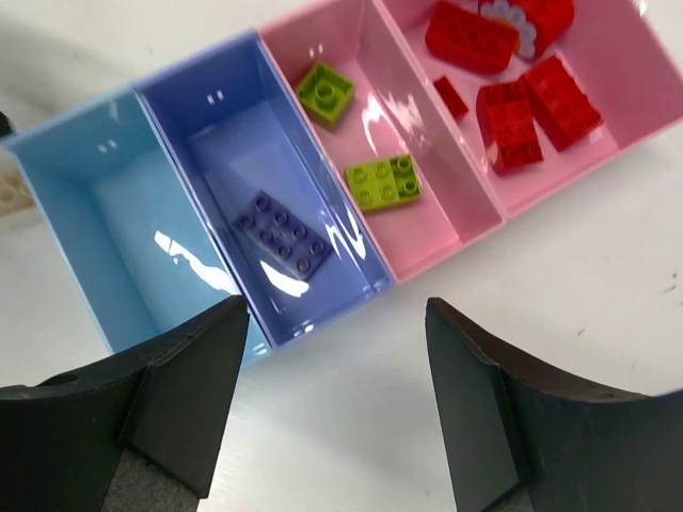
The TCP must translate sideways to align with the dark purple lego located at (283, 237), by 4 centimeters to the left.
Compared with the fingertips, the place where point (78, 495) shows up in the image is lower.
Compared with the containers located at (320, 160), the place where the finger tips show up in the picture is lower.
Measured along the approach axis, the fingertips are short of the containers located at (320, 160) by 11 centimeters.
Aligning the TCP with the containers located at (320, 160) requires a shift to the left.
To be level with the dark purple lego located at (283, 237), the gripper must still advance 11 centimeters.
